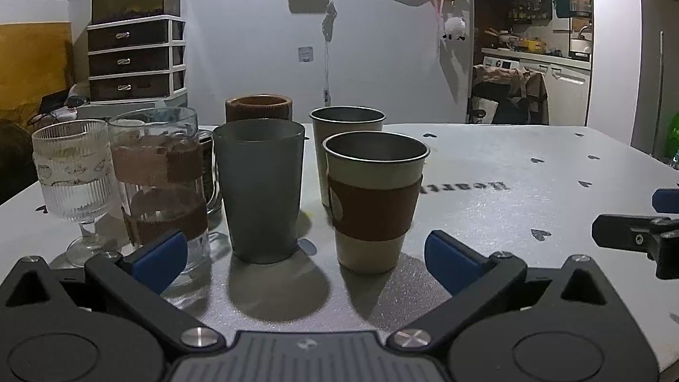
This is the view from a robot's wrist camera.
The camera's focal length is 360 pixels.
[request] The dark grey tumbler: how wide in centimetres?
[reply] 6.4 cm
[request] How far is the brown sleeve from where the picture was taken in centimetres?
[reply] 25.4 cm
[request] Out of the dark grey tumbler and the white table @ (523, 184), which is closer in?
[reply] The dark grey tumbler
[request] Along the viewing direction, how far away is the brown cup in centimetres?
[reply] 34.9 cm
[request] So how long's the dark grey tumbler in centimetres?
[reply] 12.6 cm
